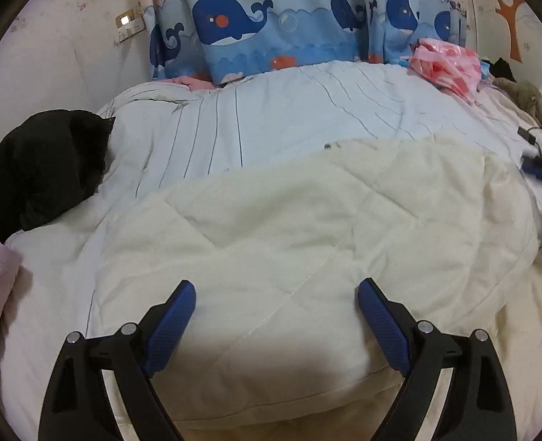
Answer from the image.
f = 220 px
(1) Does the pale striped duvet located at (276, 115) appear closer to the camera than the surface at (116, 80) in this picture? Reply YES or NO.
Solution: YES
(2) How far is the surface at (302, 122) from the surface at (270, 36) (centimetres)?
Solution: It comes to 54.3cm.
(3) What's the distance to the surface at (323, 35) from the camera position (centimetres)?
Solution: That's 65.3cm.
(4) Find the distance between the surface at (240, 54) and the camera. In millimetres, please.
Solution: Approximately 654mm.
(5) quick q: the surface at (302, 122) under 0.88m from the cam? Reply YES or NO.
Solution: YES
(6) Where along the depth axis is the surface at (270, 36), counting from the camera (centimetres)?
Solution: Roughly 63.0cm from the viewpoint.
